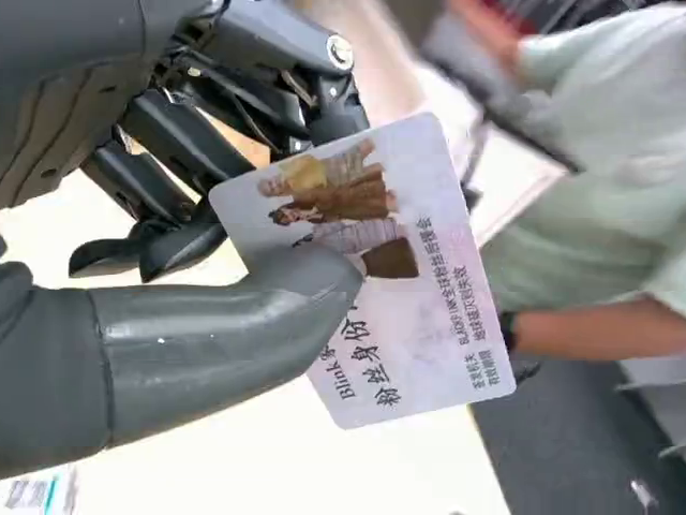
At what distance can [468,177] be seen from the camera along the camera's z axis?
0.478 metres

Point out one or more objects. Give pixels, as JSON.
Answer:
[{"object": "card", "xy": [370, 269]}]

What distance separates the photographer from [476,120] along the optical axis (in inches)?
17.38

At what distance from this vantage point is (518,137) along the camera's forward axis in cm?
46.6

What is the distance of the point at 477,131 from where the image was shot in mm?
446

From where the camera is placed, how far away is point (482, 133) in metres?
0.448
